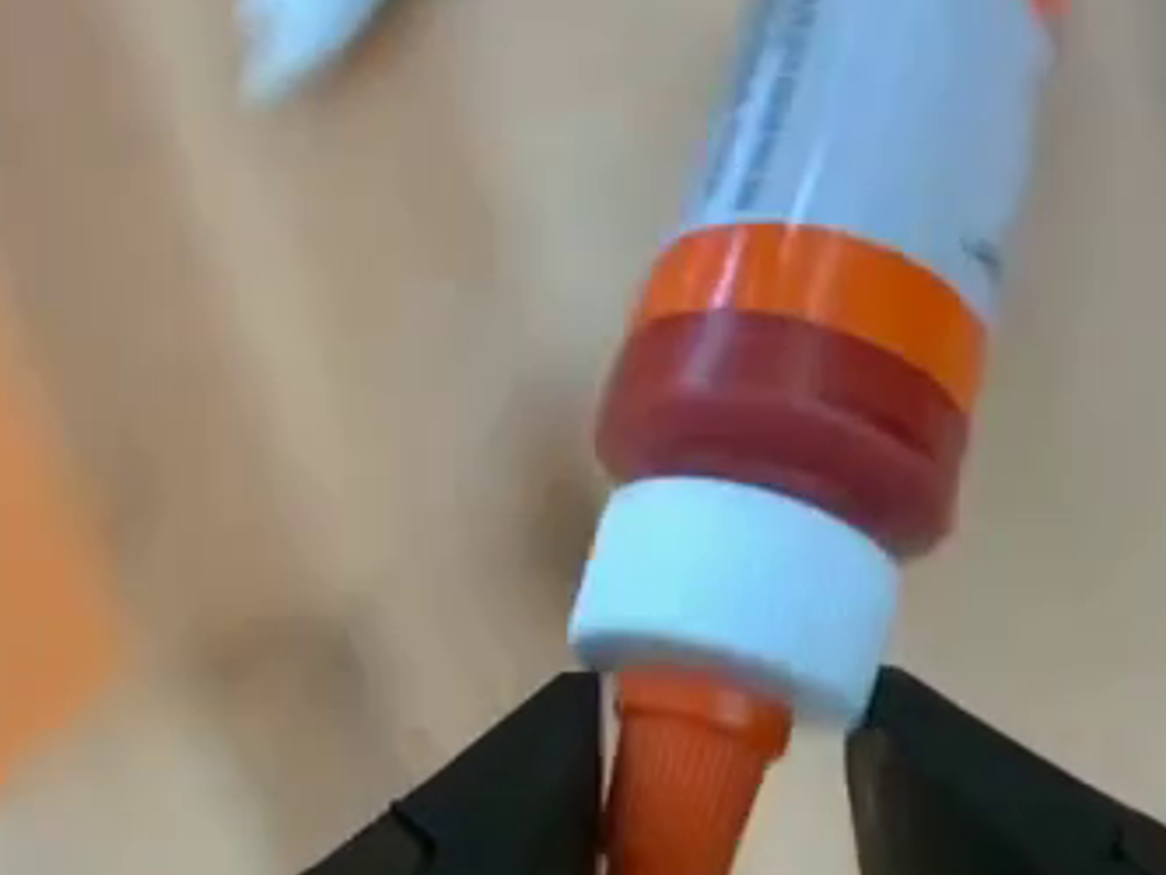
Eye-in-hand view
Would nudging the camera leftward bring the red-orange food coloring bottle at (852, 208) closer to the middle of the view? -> No.
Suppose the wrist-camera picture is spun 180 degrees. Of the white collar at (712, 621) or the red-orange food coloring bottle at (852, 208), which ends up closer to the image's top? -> The white collar.
